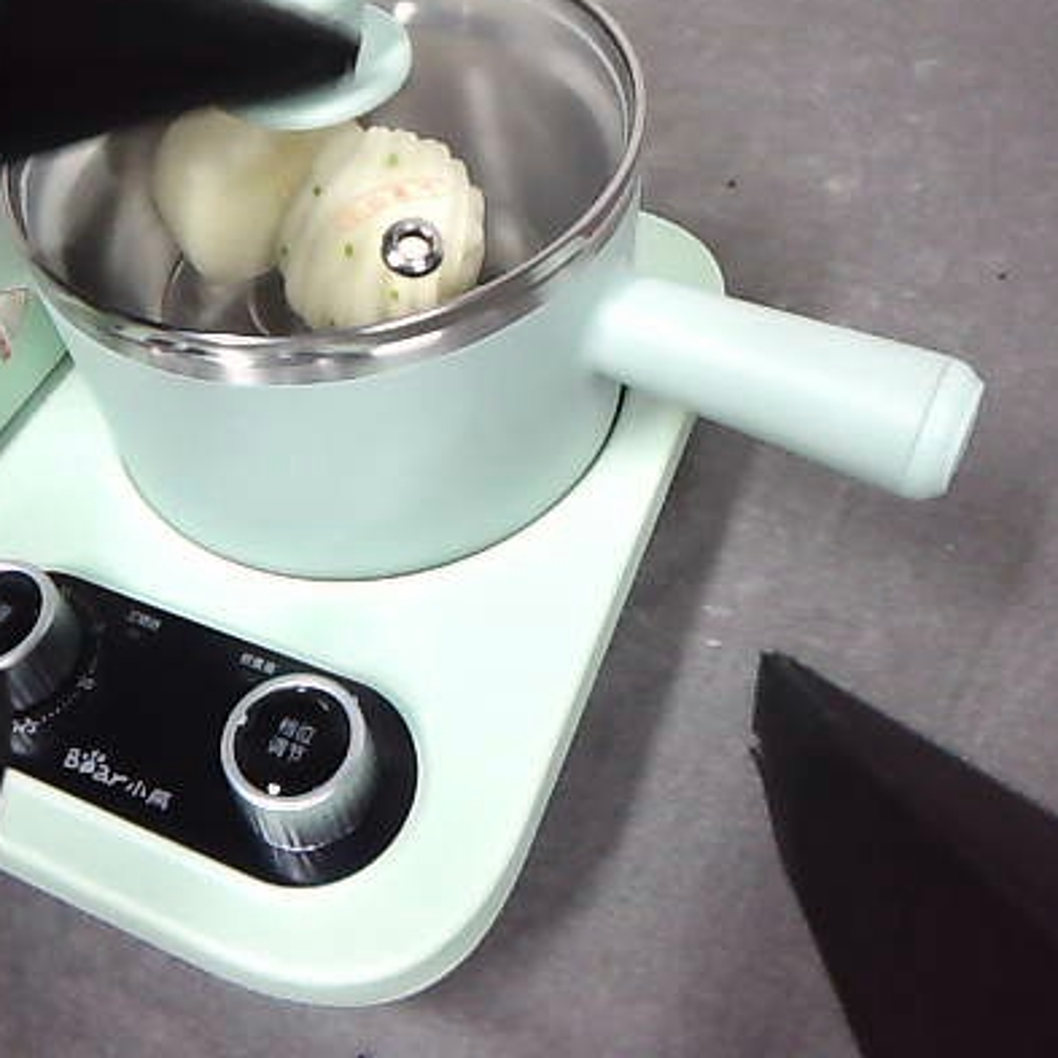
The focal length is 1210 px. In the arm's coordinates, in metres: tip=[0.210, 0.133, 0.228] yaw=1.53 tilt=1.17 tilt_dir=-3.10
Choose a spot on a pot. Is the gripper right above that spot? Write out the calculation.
Pot: pixel (394, 445)
Spot straight below the gripper: below the image
Gap right in the image ~ -0.014 m
Gap up in the image ~ 0.127 m
Image right, in the arm's axes = (cos(yaw), sin(yaw)) = (cos(1.53), sin(1.53)) = (0.041, 0.999)
Image up, in the arm's axes = (-sin(yaw), cos(yaw)) = (-0.999, 0.041)
Move = gap right * image right + gap up * image up = -0.014 * (0.041, 0.999) + 0.127 * (-0.999, 0.041) = (-0.127, -0.009) m
New position = tip + move = (0.210, 0.133) + (-0.127, -0.009) = (0.083, 0.124) m
Length of the move = sqrt((-0.127)**2 + (-0.009)**2) = 0.127 m
Lined up (within 0.02 m)? 0.127 >= 0.02, so no
